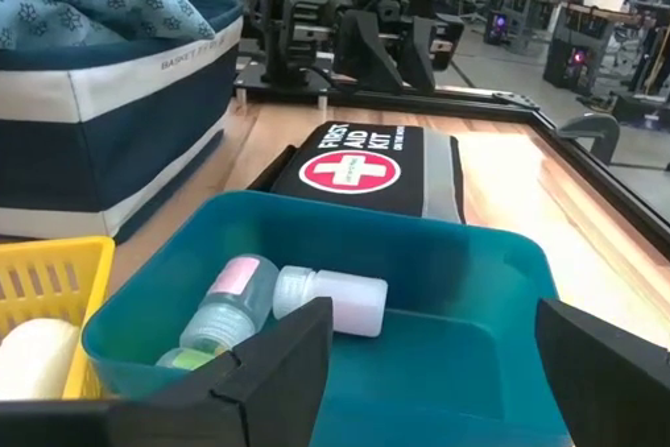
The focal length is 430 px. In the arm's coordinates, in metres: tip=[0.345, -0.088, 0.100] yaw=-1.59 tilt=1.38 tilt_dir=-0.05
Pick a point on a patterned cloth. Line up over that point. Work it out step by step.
Patterned cloth: pixel (25, 24)
Going straight down, the gripper lands: below the picture
Offset right in the picture ≈ -0.193 m
Offset up in the picture ≈ 0.138 m
Picture right, in the arm's axes = (cos(yaw), sin(yaw)) = (cos(-1.59), sin(-1.59)) = (-0.019, -1.000)
Picture up, in the arm's axes = (-sin(yaw), cos(yaw)) = (1.000, -0.019)
Move = offset right × picture right + offset up × picture up = -0.193 × (-0.019, -1.000) + 0.138 × (1.000, -0.019) = (0.142, 0.190) m
Target = tip + move = (0.345, -0.088) + (0.142, 0.190) = (0.487, 0.102) m
Length of the move = √(0.142² + 0.190²) = 0.237 m
Lined up before the move (within 0.02 m)? 0.237 ≥ 0.02, so no
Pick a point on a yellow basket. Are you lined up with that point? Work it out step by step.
Yellow basket: pixel (45, 276)
Going straight down, the gripper lands: below the picture
Offset right in the picture ≈ -0.173 m
Offset up in the picture ≈ 0.080 m
Picture right, in the arm's axes = (cos(yaw), sin(yaw)) = (cos(-1.59), sin(-1.59)) = (-0.019, -1.000)
Picture up, in the arm's axes = (-sin(yaw), cos(yaw)) = (1.000, -0.019)
Move = offset right × picture right + offset up × picture up = -0.173 × (-0.019, -1.000) + 0.080 × (1.000, -0.019) = (0.083, 0.171) m
Target = tip + move = (0.345, -0.088) + (0.083, 0.171) = (0.428, 0.083) m
Length of the move = √(0.083² + 0.171²) = 0.190 m
Lined up (within 0.02 m)? 0.190 ≥ 0.02, so no
